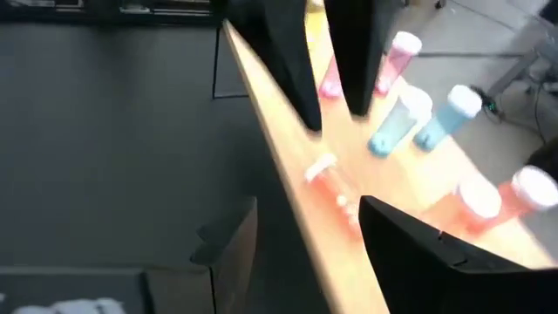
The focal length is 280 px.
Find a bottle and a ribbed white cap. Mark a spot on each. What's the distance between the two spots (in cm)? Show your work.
Bottle: at (405, 48), depth ≈ 27.4 cm
Ribbed white cap: at (464, 99), depth ≈ 23.7 cm
Offset across the image ≈ 6.7 cm
Depth offset = 27.4 − 23.7 = 3.7 cm
Distance = √(offset across the image² + depth offset²) = √(6.7² + 3.7²) = 7.7 cm
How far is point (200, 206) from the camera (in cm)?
34.8
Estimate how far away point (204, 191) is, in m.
0.360
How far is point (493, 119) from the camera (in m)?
2.265
